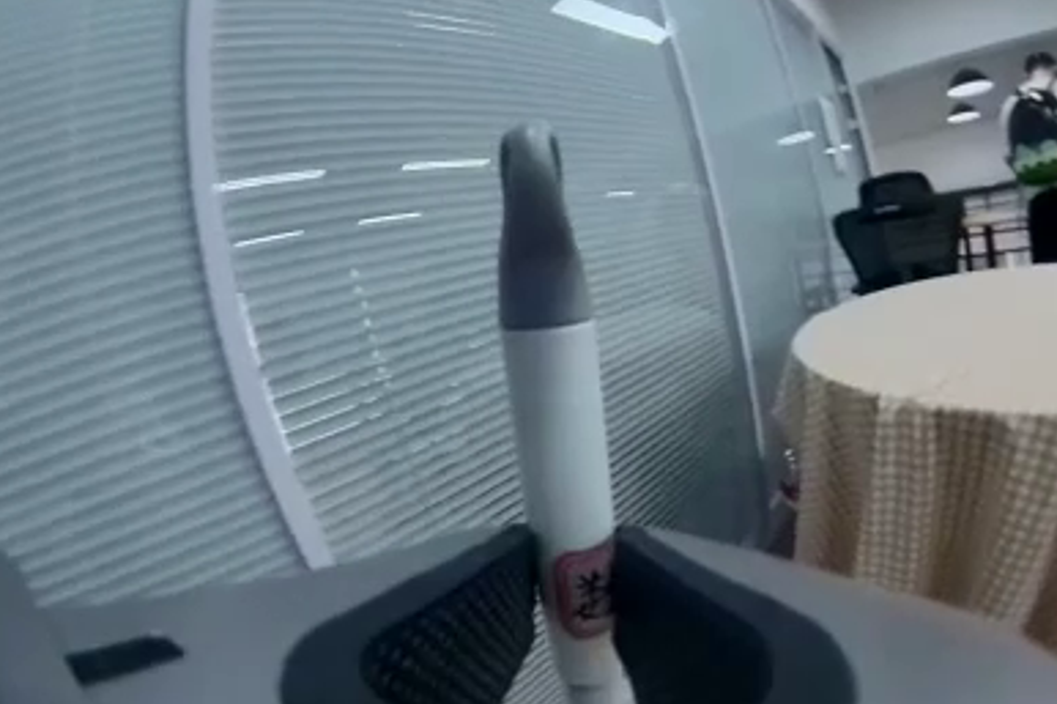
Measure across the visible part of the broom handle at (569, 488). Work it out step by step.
Actual size ≈ 2.1 cm
Edges: (523, 495), (608, 484)
Size in the image = √((608 − 523)² + (495 − 484)²) = 86 px
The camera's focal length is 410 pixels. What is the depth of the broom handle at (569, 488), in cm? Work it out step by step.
Distance = focal length × actual size ÷ size in the image = 410 × 2.1 ÷ 86 = 10.0 cm
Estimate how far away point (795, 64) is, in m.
1.855
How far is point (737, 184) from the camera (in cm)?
121.3
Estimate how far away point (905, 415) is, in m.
0.470
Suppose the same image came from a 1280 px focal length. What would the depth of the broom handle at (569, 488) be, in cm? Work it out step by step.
Distance = focal length × actual size ÷ size in the image = 1280 × 2.1 ÷ 86 = 31.3 cm
